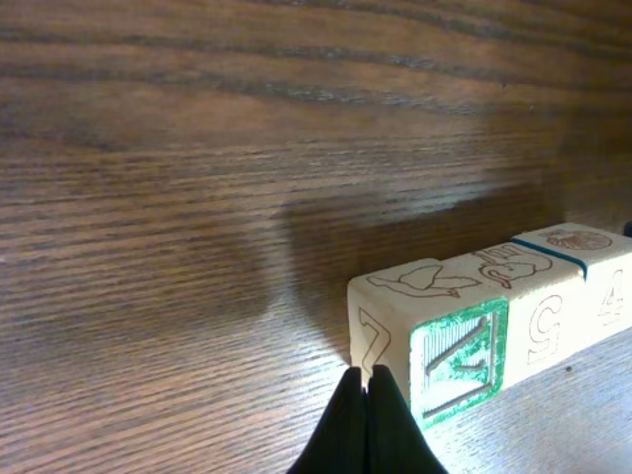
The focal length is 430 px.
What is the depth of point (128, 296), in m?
0.09
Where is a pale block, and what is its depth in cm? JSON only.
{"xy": [611, 254], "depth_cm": 12.7}
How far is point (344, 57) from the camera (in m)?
0.10
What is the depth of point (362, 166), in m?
0.11
